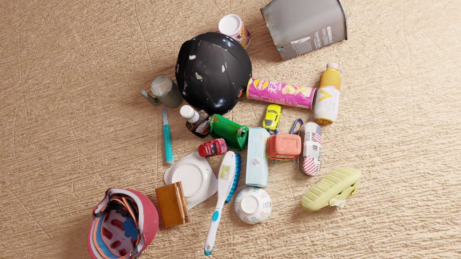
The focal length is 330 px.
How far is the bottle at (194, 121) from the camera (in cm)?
103.4
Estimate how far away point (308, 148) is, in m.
0.94
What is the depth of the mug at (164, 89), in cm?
114.7
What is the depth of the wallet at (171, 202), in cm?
104.0
